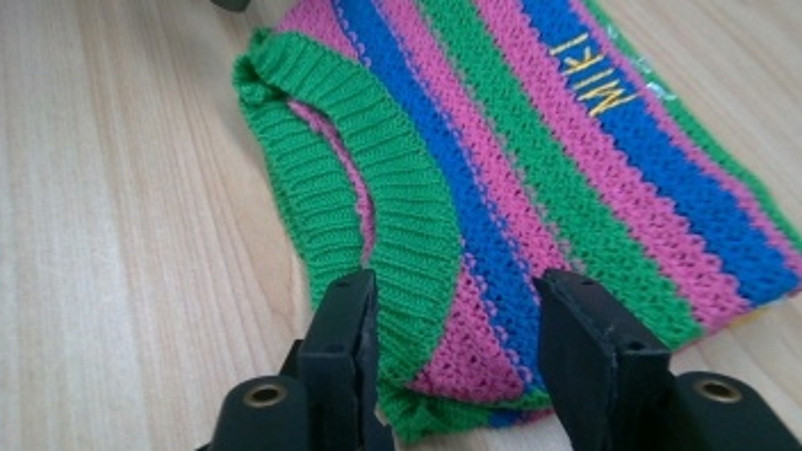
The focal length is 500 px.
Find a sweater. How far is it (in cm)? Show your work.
Pixel: (573, 181)
Opposite edges: (305, 263), (668, 88)
Span in the image = sqrt((668 - 305)^2 + (263 - 88)^2) = 403 px
Real span: about 12.7 cm
Depth = focal length * real span / span in the image = 500 * 12.7 / 403 = 15.8 cm
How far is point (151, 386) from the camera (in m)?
0.129
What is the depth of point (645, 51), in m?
0.201
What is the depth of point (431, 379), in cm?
10.8
